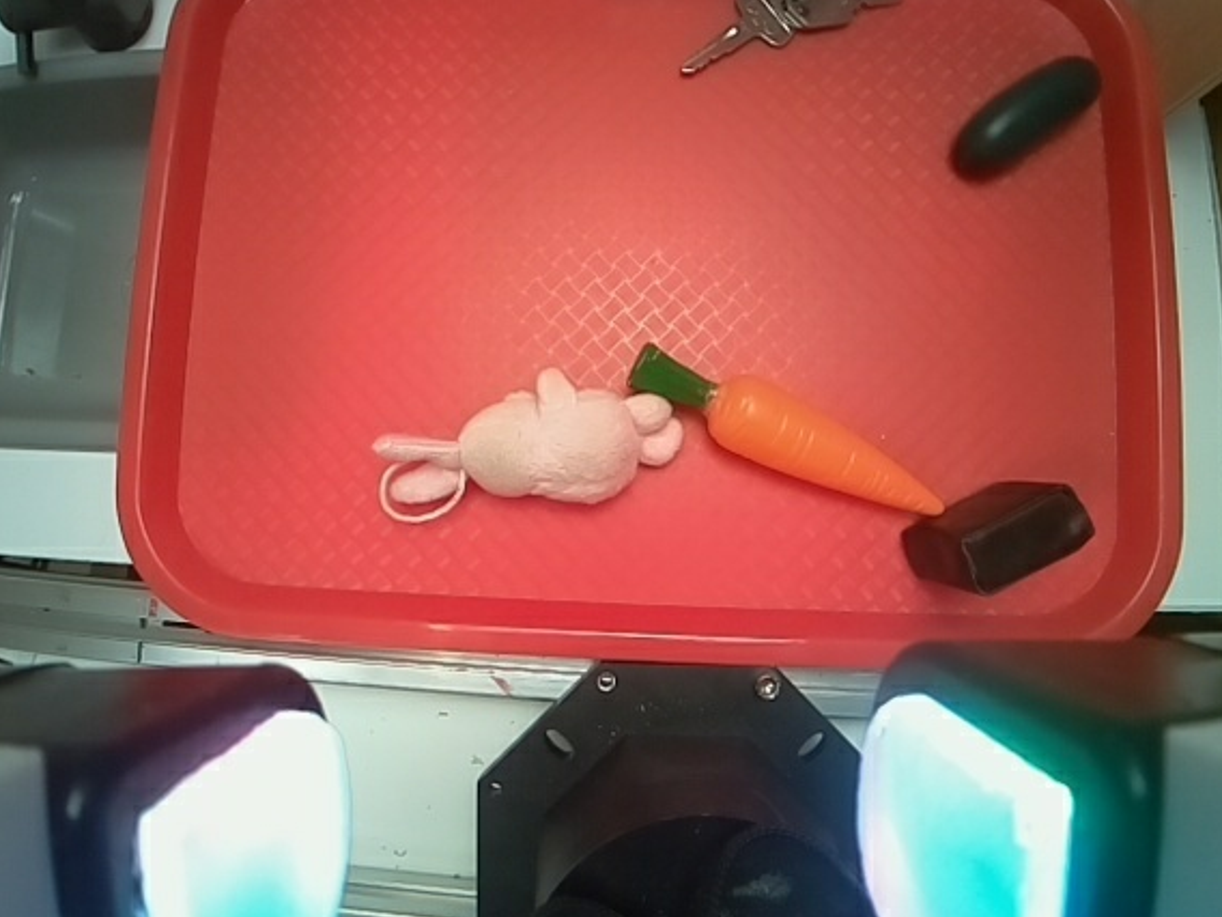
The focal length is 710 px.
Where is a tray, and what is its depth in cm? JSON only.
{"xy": [155, 511], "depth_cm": 29.9}
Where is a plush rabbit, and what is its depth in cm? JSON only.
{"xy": [553, 448], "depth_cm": 28.4}
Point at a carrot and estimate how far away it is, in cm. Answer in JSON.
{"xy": [812, 438], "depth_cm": 28.6}
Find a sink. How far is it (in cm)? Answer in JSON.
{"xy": [24, 274], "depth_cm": 34.1}
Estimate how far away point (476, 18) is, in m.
0.325
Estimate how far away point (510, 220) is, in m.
0.316
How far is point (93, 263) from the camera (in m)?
0.340
